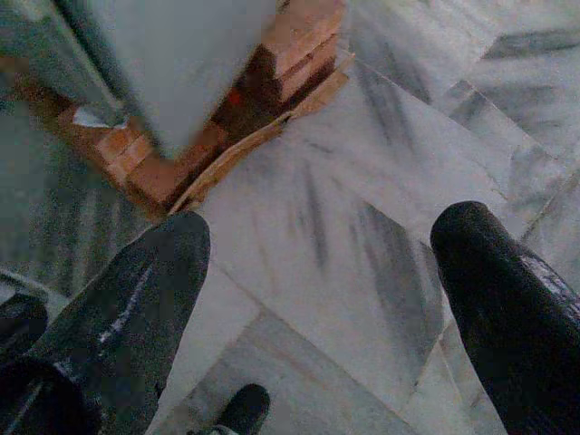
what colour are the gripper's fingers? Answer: the gripper's fingers are black.
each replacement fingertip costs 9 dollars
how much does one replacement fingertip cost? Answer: one replacement fingertip costs 9 dollars.
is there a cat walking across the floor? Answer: no, there's no cat
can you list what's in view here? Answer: there are two gripper fingers, some bricks, a pale boxy object above them, a stone floor and what looks like the tip of a shoe.
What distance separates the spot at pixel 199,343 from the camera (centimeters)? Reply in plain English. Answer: The depth is 67.0 centimetres.
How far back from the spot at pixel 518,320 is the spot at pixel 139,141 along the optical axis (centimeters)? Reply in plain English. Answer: The gap is 60.4 centimetres.
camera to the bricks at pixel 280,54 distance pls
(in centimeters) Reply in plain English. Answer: The depth is 68.3 centimetres.
